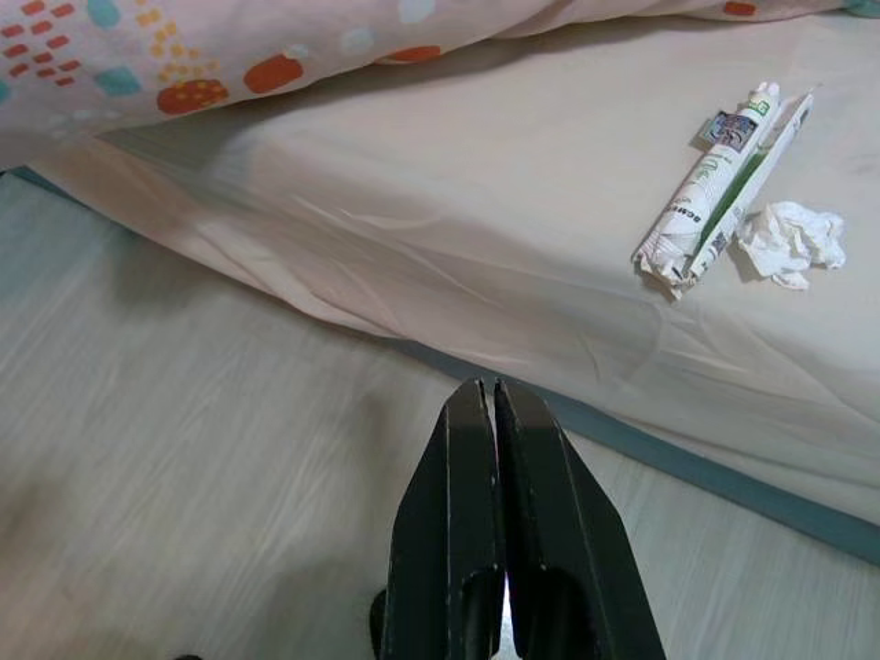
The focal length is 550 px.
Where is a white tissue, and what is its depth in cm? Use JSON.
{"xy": [789, 239], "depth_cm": 27.4}
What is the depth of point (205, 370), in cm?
73.8
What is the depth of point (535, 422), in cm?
8.5
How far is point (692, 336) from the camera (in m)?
0.299
